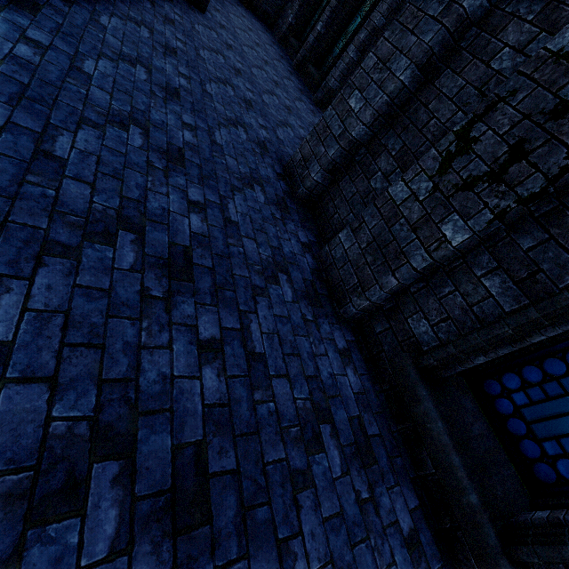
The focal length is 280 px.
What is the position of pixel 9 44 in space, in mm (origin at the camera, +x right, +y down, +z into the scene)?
(-2388, -2079, 2469)

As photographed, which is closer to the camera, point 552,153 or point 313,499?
point 313,499

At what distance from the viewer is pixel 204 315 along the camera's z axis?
2.14m

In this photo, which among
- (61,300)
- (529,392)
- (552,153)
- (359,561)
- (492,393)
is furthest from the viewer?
(492,393)

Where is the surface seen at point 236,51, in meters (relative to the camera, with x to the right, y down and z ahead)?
(-1.24, -5.99, 7.30)

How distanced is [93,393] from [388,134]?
3927 mm

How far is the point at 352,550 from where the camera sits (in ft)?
5.98

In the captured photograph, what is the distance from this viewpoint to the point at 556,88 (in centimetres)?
209

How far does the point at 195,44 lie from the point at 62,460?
7002 millimetres

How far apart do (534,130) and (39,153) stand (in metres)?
3.65

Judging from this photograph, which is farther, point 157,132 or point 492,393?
point 157,132

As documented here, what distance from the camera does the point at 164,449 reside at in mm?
1507

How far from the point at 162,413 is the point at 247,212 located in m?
2.33

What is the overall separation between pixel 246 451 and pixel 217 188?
8.61 feet

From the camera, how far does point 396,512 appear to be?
221 cm

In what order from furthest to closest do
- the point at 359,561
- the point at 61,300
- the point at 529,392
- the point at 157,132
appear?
the point at 157,132
the point at 529,392
the point at 359,561
the point at 61,300

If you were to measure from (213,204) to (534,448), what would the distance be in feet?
11.9

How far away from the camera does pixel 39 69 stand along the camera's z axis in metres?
2.53

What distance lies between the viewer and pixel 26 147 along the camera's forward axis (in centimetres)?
201

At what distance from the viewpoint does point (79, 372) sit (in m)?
1.46

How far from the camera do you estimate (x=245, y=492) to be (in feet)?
5.35

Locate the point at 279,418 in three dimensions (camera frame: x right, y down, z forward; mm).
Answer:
(-35, 959, 2039)

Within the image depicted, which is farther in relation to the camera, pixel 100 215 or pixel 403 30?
pixel 403 30
